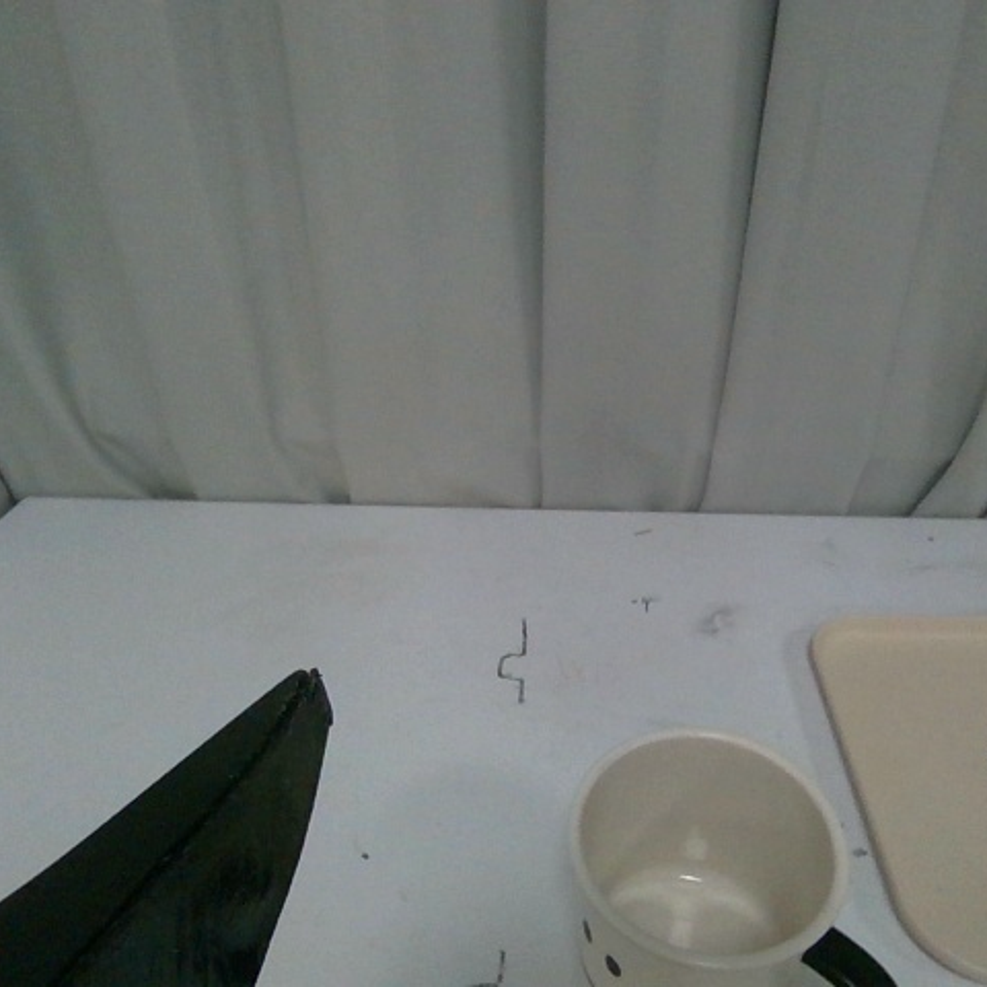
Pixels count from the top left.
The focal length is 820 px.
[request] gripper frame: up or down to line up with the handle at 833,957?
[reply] down
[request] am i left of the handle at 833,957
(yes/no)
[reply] yes
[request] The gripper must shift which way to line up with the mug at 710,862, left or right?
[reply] right
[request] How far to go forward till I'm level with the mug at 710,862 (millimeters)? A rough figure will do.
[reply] 151
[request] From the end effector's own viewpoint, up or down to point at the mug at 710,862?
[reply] down
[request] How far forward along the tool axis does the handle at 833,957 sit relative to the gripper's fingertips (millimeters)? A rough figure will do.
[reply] 83
